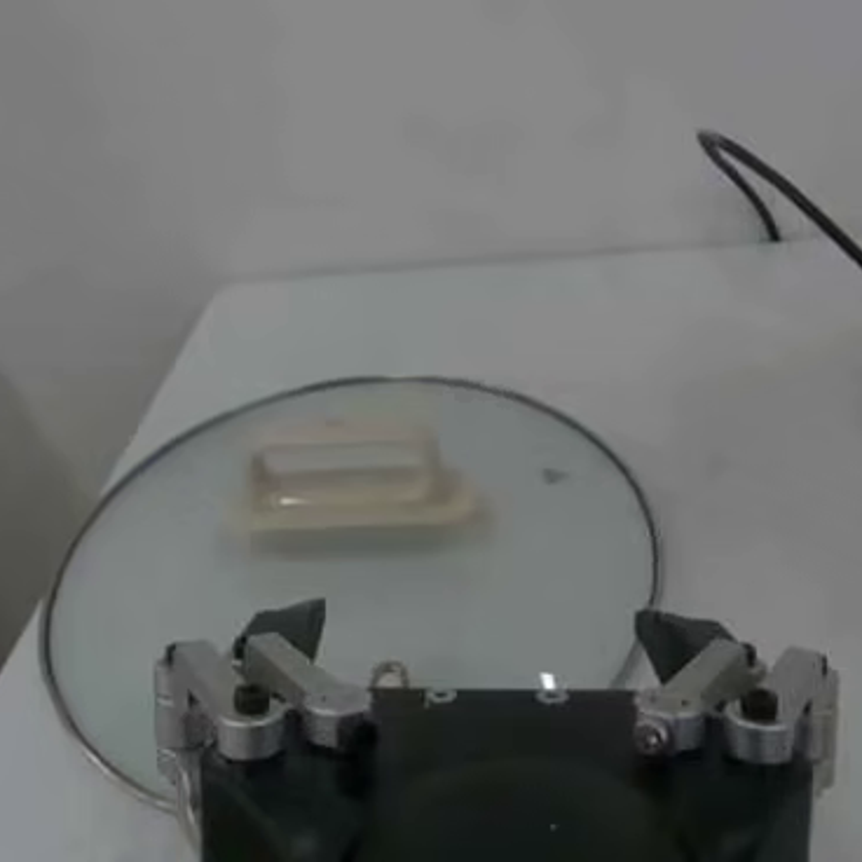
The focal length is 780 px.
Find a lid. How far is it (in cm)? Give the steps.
Pixel: (493, 600)
Edge pixels: (41, 647), (639, 488)
Apparent size = √((639 - 41)² + (647 - 488)²) = 619 px
Real size ≈ 28.1 cm
Depth = focal length · real size / apparent size = 780 · 28.1 / 619 = 35.4 cm
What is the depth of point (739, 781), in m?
0.139
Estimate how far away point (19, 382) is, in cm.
69.0
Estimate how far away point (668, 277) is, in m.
0.572
